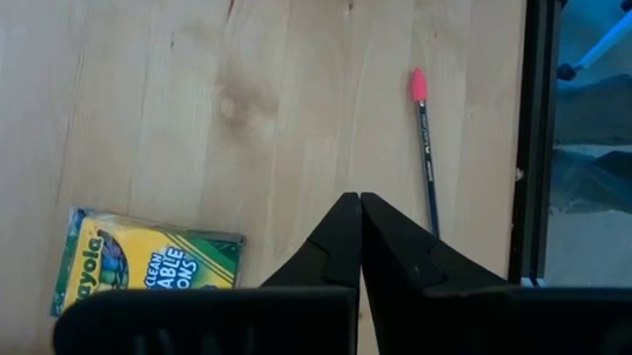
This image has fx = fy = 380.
(1) Compute the lateral displacement of the red-tipped pencil located at (424, 149) from the center of the fingertips. In cm, please. Tell me briefly.
Solution: Estimate: 6.8 cm to the right.
(2) How far away along the pointing direction is the black frame rail located at (535, 108) from the gripper fingertips in cm? Tell me briefly.
Solution: About 19.6 cm, forward only.
(3) How far does the TCP still need to travel forward to reach the level of the green-yellow crayon box located at (147, 263) in cm? Answer in a sentence.
Solution: It's 9.3 cm.
(4) Tool frame: the green-yellow crayon box located at (147, 263)'s up/down offset from the tool axis in cm? Tell me briefly.
Solution: Should be 8.8 cm down.
(5) Align with the green-yellow crayon box located at (147, 263): left or right? Tell me briefly.
Solution: Hmm, left.
(6) How far back from the lens is the red-tipped pencil located at (424, 149) in cm? Tell me briefly.
Solution: 28.6 cm.
